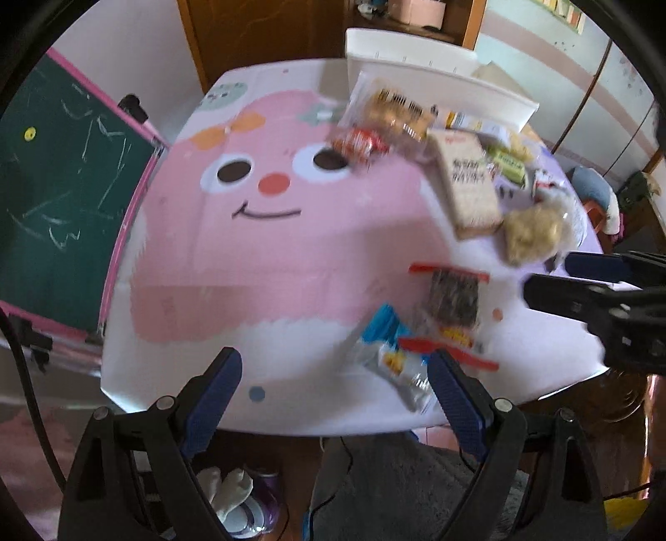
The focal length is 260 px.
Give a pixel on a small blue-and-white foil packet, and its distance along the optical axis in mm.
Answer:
(396, 358), 157 mm

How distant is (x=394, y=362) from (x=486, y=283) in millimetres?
122

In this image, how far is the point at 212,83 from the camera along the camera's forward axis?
1078 mm

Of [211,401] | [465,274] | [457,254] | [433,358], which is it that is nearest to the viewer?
[211,401]

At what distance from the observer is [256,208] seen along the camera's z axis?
233 millimetres

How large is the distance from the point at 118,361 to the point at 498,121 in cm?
58.1

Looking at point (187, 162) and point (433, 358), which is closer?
point (433, 358)

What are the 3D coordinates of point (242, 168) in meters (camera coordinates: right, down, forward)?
(-0.101, -0.128, 0.256)

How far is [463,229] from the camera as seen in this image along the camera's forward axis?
0.217 meters

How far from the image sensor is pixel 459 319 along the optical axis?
0.169 meters

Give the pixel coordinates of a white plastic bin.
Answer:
(437, 63)

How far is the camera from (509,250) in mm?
203

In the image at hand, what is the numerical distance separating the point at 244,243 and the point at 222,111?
27.7 cm

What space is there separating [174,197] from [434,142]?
0.296 m

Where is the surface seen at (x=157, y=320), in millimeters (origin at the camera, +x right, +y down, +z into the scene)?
(-156, 35, 190)

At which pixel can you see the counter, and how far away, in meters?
(291, 250), 0.215 meters

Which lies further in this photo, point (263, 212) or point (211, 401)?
point (263, 212)

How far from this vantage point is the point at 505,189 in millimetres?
249

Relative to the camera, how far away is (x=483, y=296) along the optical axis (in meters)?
0.198

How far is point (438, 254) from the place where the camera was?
0.214m
